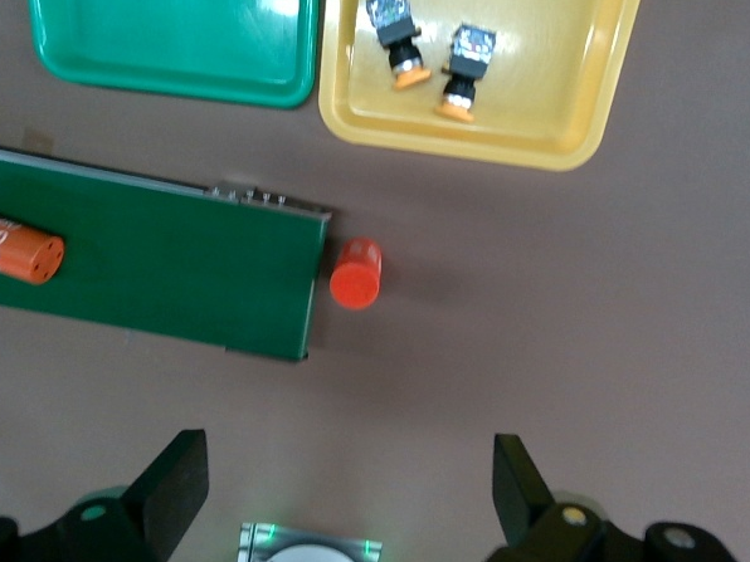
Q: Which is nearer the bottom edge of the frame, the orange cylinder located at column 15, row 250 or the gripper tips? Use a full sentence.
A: The gripper tips are nearer the bottom of the frame than the orange cylinder located at column 15, row 250.
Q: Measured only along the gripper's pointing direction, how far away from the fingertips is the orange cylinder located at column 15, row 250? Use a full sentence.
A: In the gripper's forward direction, the gap from the tips to the orange cylinder located at column 15, row 250 measures 11 in.
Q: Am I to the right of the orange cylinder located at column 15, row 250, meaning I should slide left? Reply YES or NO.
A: YES.
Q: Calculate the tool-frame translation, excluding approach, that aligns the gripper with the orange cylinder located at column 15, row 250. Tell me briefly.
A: The gripper should go 12 in left and 2 in up.
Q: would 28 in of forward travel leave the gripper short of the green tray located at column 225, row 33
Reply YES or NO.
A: NO.
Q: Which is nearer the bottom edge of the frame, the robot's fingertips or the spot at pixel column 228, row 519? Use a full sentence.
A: The spot at pixel column 228, row 519 is nearer the bottom of the frame than the robot's fingertips.
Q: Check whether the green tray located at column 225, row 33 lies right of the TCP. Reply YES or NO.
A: NO.
